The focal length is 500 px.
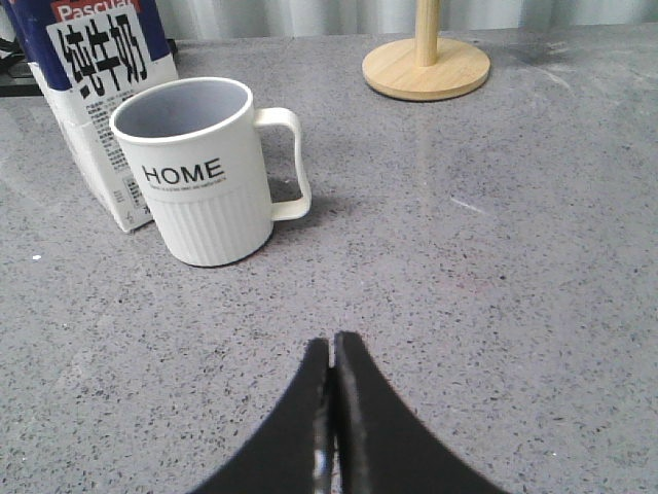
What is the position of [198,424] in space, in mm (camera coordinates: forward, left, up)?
(246, 61, -91)

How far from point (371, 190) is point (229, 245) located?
0.119 metres

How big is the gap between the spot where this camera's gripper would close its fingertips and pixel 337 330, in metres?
0.166

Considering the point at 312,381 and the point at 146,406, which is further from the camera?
the point at 146,406

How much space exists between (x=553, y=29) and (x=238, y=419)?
0.563 metres

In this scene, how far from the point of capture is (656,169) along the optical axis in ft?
1.204

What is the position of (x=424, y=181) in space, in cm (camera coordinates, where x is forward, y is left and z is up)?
(38.3, -7.4, 4.0)

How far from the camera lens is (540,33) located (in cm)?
58.2

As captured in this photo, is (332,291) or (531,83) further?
(531,83)

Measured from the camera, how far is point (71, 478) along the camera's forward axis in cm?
23.2

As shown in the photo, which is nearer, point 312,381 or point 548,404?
point 312,381

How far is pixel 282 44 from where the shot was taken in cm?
63.9

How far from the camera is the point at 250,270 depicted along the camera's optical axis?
1.072 feet

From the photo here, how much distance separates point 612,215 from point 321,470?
328mm

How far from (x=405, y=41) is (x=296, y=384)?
1.766 feet

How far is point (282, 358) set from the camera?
271 millimetres

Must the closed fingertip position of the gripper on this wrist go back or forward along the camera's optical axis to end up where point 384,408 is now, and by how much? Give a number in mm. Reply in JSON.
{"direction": "back", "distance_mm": 35}

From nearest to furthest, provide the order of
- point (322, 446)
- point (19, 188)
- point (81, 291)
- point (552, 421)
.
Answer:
point (322, 446)
point (552, 421)
point (81, 291)
point (19, 188)

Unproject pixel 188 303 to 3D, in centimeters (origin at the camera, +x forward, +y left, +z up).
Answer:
(30.9, 8.4, -4.1)

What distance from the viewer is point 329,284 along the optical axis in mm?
309

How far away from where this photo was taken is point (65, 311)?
314 mm

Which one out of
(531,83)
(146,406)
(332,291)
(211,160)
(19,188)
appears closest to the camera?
(146,406)

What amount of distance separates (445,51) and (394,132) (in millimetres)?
150

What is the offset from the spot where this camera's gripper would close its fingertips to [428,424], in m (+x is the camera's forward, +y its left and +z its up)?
(0.118, -0.044, -0.055)

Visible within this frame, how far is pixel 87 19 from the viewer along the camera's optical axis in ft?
0.942

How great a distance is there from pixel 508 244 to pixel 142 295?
233 millimetres

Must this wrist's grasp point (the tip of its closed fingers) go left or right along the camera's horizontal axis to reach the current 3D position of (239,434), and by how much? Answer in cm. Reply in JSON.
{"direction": "left", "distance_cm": 4.4}
